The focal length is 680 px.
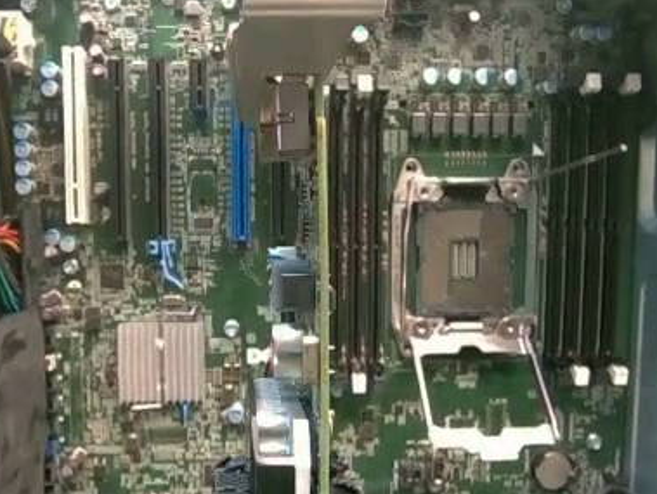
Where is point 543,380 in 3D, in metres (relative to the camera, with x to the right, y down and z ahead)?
(0.103, 0.065, 0.341)

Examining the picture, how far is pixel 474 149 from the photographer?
365 millimetres

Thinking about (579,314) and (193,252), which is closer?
(193,252)

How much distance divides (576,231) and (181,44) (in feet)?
0.739

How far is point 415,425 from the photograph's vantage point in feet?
1.204

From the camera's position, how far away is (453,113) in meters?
0.361

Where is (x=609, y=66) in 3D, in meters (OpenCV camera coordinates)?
(0.142, -0.092, 0.370)

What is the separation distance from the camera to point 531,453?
1.231ft

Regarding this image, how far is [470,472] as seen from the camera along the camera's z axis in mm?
372

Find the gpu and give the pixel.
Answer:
(288,16)

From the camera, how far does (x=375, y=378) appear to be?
0.348 m

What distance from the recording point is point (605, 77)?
365 mm

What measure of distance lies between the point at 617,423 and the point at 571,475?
0.127 ft

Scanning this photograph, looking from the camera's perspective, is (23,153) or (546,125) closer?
(23,153)

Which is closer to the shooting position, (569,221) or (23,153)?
(23,153)

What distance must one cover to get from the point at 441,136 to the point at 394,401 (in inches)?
5.53

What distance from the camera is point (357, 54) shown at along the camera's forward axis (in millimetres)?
354

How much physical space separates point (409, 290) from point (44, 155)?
0.656 feet
